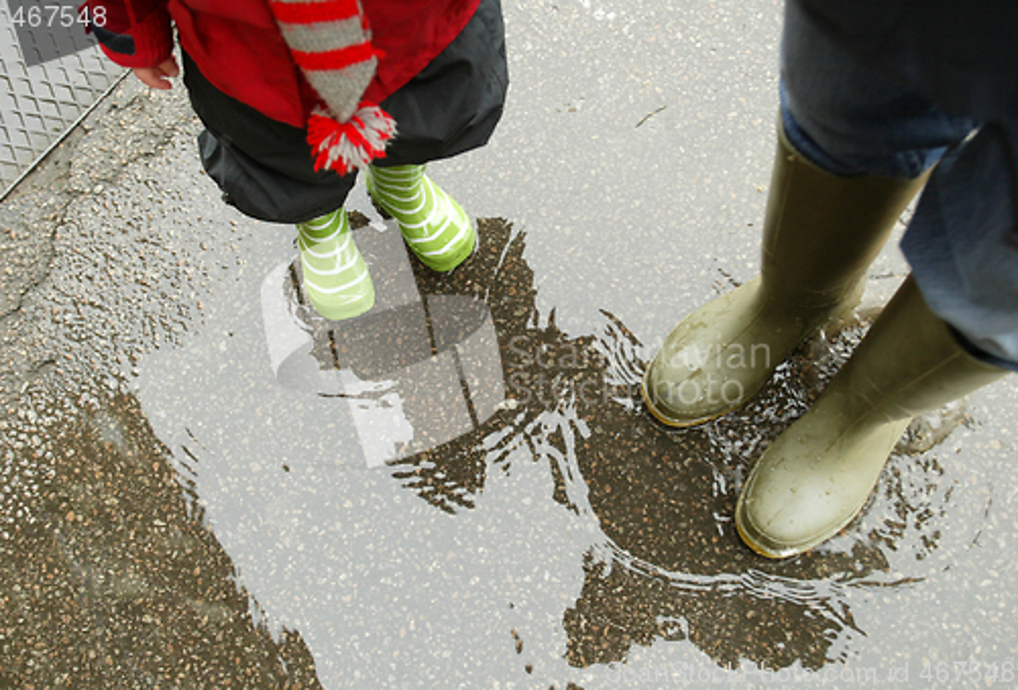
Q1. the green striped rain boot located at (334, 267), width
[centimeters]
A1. 7.8 centimeters

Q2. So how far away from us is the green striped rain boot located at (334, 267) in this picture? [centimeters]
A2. 96.0 centimeters

